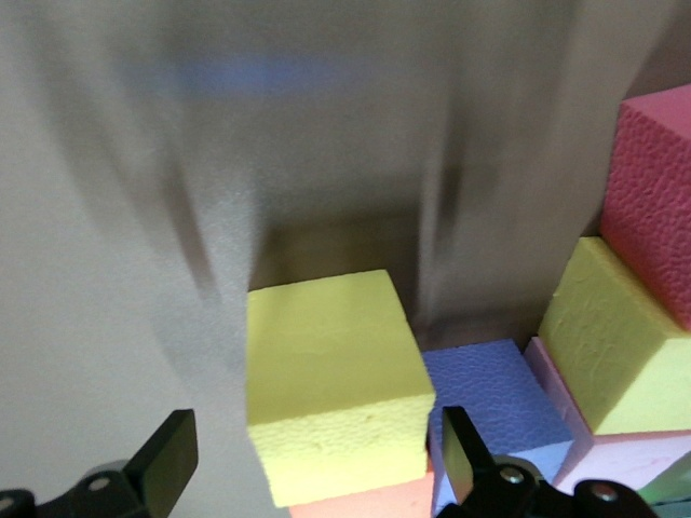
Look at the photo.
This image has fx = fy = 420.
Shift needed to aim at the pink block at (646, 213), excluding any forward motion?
118 millimetres to the right, then 78 millimetres up.
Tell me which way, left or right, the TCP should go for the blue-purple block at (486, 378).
Right.
